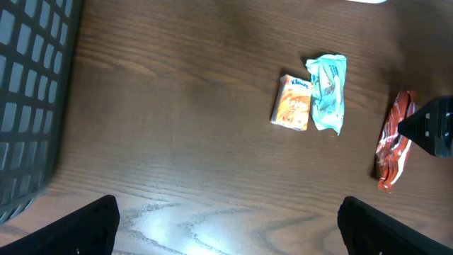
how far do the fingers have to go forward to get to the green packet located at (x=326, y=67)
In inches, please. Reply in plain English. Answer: Measured along the approach axis, the fingertips are short of the green packet located at (x=326, y=67) by 10.6 inches.
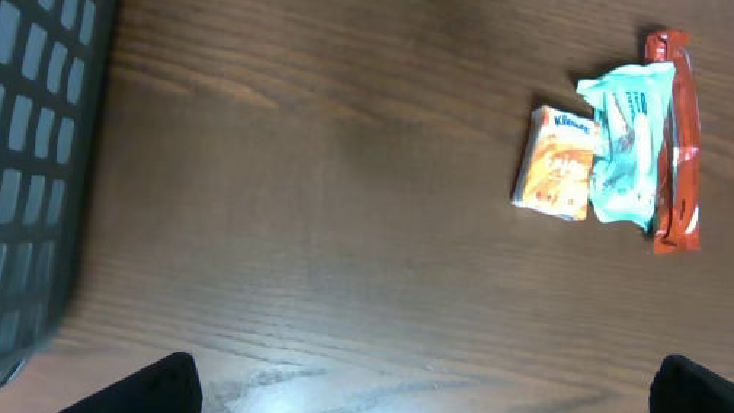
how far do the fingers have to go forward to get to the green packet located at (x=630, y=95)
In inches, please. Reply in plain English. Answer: Measured along the approach axis, the fingertips are short of the green packet located at (x=630, y=95) by 10.6 inches.
